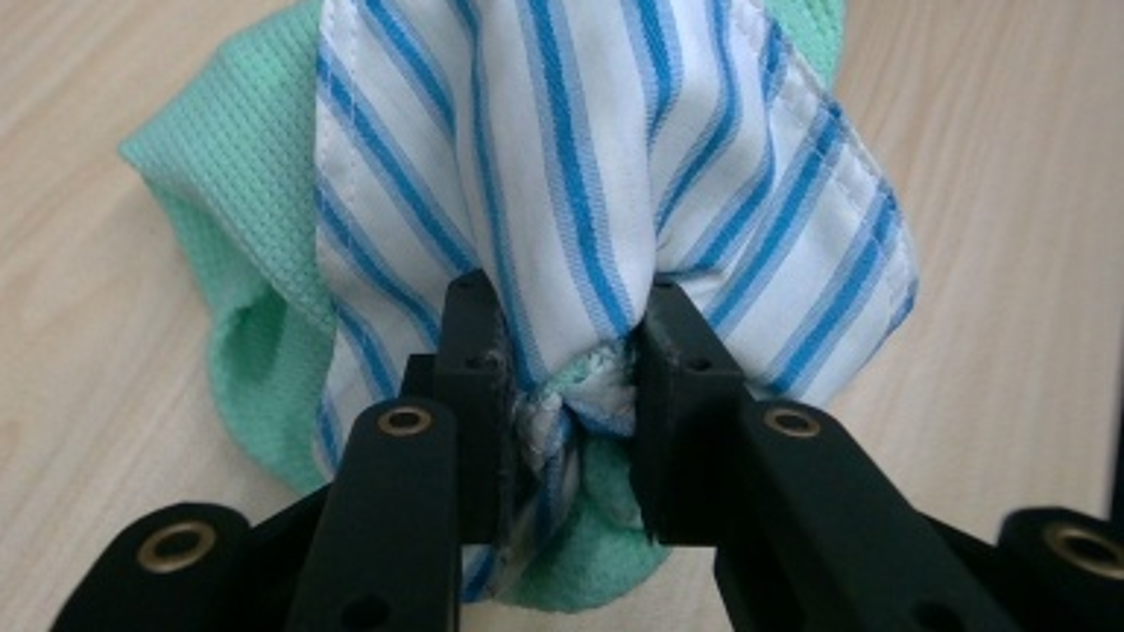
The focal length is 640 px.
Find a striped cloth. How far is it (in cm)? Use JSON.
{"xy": [586, 138], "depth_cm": 8.3}
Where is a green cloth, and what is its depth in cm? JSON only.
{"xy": [220, 153], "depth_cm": 11.0}
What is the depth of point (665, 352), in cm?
7.9
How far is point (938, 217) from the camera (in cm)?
17.9
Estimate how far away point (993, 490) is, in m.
0.153
